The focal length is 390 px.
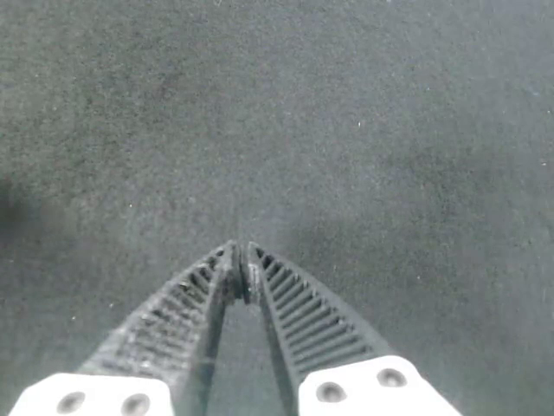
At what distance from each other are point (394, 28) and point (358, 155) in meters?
0.083

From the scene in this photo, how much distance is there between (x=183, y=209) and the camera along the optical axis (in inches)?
7.00

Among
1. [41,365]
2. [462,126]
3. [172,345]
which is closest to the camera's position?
[172,345]

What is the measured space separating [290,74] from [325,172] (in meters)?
0.057

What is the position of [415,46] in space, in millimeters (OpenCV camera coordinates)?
(79, -87, 219)

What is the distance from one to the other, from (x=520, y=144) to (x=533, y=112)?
0.076 ft

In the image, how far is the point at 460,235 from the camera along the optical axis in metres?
0.188

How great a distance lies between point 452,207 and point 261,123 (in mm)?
102

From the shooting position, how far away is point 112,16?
207 mm

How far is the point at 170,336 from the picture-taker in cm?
8.8

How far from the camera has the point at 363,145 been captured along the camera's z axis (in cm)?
19.7

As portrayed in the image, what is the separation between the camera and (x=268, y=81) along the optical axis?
203 millimetres

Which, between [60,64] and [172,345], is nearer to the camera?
[172,345]

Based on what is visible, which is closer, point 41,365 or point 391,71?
point 41,365

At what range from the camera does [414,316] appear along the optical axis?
174mm

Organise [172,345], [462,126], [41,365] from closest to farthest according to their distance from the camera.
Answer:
1. [172,345]
2. [41,365]
3. [462,126]

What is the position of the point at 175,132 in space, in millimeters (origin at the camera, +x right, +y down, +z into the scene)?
(-46, -34, 189)

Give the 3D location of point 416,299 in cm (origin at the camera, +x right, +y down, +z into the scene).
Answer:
(6.5, 4.3, 17.7)

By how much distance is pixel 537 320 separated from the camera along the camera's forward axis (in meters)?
0.179

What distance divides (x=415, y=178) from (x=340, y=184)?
0.126ft

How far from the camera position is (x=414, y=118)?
20.5 centimetres

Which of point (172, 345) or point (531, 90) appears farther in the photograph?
point (531, 90)

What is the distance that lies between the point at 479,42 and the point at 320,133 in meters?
0.113
